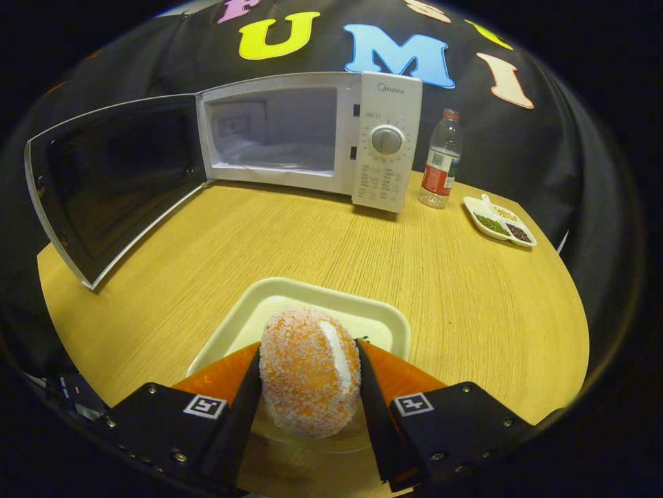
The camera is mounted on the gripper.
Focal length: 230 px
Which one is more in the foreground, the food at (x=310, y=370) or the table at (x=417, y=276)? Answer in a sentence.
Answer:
Out of the food at (x=310, y=370) and the table at (x=417, y=276), closest to the camera is the food.
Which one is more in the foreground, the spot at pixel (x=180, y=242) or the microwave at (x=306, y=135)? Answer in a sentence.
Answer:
Out of the spot at pixel (x=180, y=242) and the microwave at (x=306, y=135), closest to the camera is the spot at pixel (x=180, y=242).
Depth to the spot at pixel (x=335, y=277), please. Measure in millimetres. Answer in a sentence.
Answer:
From the lens, the spot at pixel (x=335, y=277) is about 232 mm away.
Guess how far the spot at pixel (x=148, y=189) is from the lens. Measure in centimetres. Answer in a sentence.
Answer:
The spot at pixel (x=148, y=189) has a depth from the camera of 24 cm.
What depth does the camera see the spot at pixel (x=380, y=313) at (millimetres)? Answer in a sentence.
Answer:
Relative to the camera, the spot at pixel (x=380, y=313) sits at a depth of 184 mm.
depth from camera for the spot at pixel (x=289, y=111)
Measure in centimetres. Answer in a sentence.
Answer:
The camera sees the spot at pixel (x=289, y=111) at a depth of 30 cm.
